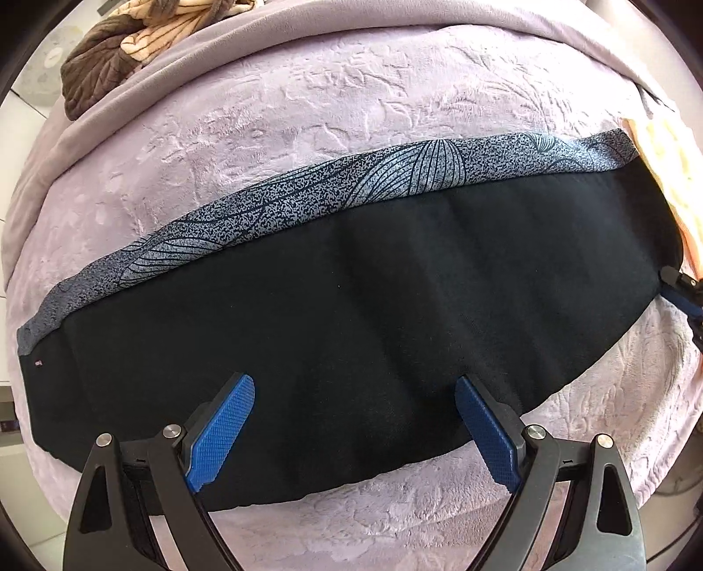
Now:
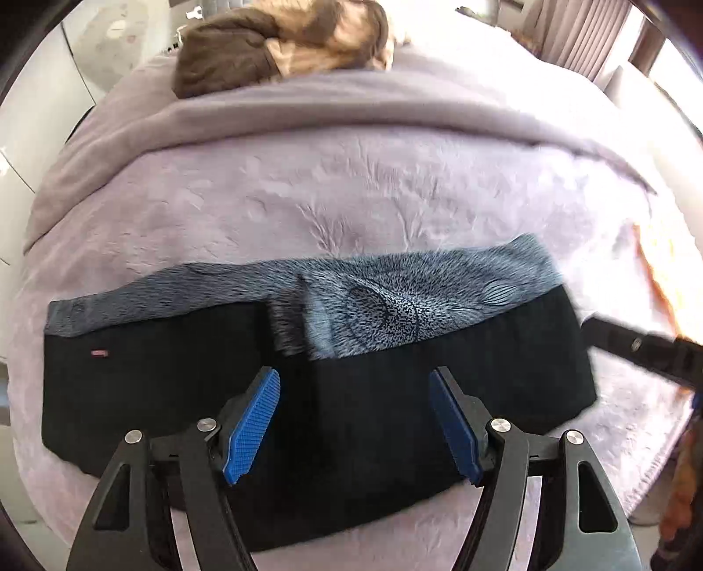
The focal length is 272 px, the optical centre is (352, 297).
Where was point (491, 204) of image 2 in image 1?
[321, 107]
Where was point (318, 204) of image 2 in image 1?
[133, 187]
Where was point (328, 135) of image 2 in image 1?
[160, 109]
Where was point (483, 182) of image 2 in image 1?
[319, 83]
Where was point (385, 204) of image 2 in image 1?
[181, 161]
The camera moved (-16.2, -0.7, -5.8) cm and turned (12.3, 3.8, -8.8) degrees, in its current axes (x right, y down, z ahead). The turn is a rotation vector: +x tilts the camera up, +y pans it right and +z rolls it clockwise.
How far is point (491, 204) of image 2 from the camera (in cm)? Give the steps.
Match in image 1: (321, 107)
Lens distortion: too large to triangulate
Estimated depth ≈ 24.6 cm
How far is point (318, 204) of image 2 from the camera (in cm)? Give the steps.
Match in image 1: (133, 187)
Lens distortion: too large to triangulate
Estimated depth ≈ 23.3 cm
